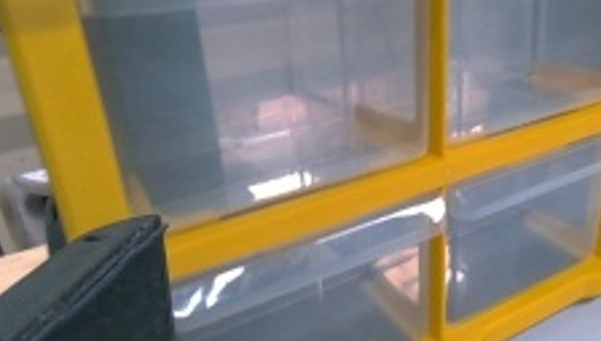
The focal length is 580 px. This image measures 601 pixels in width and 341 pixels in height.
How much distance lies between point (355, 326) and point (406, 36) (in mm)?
123

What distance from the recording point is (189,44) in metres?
0.176

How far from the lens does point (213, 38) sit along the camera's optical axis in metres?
0.179

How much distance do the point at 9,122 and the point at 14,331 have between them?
137.9cm

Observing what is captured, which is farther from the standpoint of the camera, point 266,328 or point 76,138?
point 266,328

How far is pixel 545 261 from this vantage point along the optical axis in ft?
0.982

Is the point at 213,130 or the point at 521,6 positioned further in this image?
the point at 521,6

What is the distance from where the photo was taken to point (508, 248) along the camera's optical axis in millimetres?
279

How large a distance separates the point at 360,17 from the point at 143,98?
0.076 meters

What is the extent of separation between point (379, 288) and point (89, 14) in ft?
0.509

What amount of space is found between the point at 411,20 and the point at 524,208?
0.395 ft

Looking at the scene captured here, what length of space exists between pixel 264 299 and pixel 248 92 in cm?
7.0

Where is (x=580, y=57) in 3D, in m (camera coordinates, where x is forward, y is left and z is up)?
(0.258, -0.130, 0.053)

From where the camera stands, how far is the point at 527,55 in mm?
243

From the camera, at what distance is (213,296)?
19.6cm

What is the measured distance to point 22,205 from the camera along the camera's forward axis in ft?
4.514

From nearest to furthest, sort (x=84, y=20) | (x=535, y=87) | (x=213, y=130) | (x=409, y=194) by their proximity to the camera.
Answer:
1. (x=84, y=20)
2. (x=213, y=130)
3. (x=409, y=194)
4. (x=535, y=87)

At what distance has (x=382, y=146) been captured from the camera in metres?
0.221

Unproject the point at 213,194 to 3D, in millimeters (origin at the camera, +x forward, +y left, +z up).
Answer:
(195, 28, -8)

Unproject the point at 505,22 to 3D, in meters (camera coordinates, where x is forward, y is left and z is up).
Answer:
(0.231, -0.084, 0.060)

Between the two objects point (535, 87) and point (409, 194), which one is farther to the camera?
point (535, 87)

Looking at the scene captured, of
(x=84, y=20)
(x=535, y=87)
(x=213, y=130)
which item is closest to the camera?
(x=84, y=20)

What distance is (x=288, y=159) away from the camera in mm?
204
